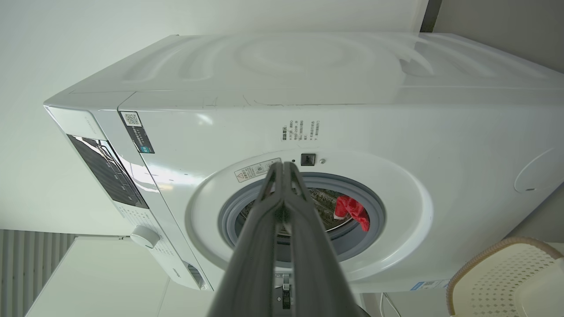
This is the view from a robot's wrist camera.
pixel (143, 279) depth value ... 124.1 cm
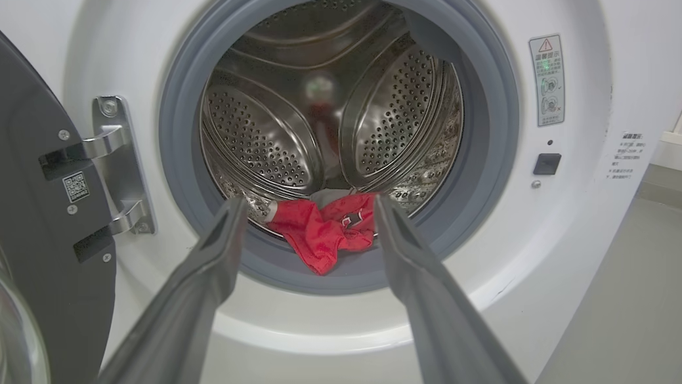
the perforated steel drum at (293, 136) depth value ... 70.0 cm
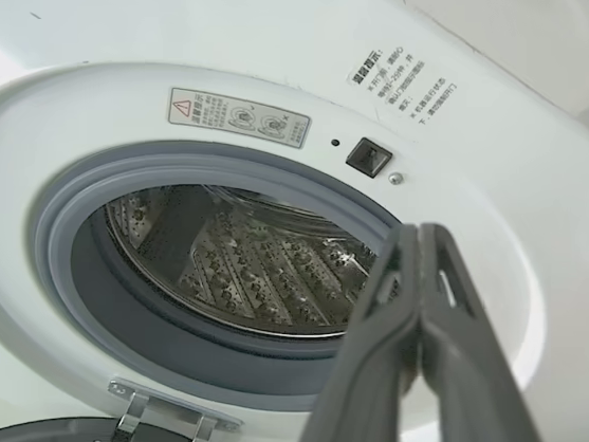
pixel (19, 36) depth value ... 30.4 cm
